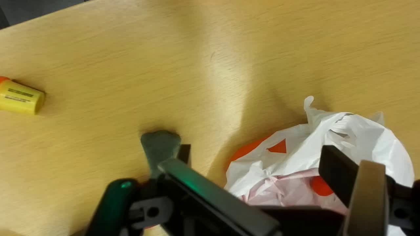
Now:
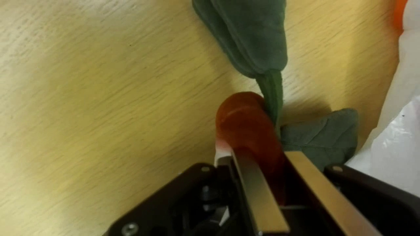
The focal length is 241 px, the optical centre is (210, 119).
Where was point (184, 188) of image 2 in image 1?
on the gripper
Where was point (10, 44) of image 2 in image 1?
[50, 139]
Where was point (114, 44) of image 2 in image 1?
[99, 150]
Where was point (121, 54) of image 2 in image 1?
[101, 154]
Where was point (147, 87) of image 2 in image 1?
[110, 170]
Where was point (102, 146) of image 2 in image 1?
[80, 190]
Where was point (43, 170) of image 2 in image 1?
[46, 195]
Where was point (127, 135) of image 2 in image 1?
[94, 188]
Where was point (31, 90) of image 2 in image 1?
[52, 159]
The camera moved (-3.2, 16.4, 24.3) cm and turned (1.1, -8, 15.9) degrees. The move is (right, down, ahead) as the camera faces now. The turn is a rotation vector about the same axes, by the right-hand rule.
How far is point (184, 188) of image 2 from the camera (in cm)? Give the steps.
In image 1: it moves with the camera, so can't triangulate
Depth ~ 10.2 cm
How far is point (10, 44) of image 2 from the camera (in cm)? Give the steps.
In image 1: (50, 139)
Lens distortion: small
With the camera's turn undone = (50, 139) rotated by (-1.1, 8, -15.9) degrees = (105, 178)
Disparity in y = 178 - 44 = 134 px
Pixels from centre = 178 - 119 = 59 px
Depth = (focal length * move down - pixels from centre * move ahead) / disparity = (241 * 16.4 - 59 * 24.3) / 134 = (3952.4 - 1433.7) / 134 = 2518.7 / 134 = 18.8 cm
